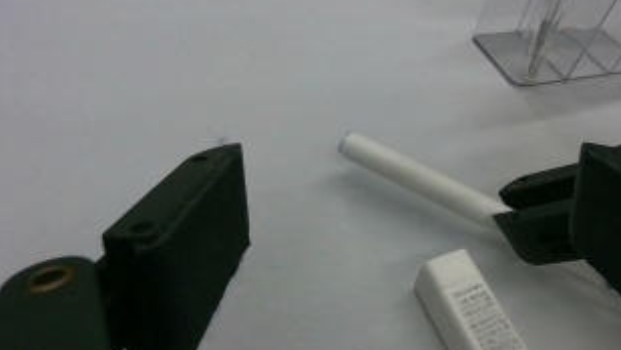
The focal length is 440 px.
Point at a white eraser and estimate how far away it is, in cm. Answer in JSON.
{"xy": [487, 348], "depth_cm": 13.8}
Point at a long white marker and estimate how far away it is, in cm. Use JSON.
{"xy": [382, 161], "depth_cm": 18.9}
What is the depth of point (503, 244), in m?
0.193
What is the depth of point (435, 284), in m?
0.153
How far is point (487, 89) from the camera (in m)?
0.272
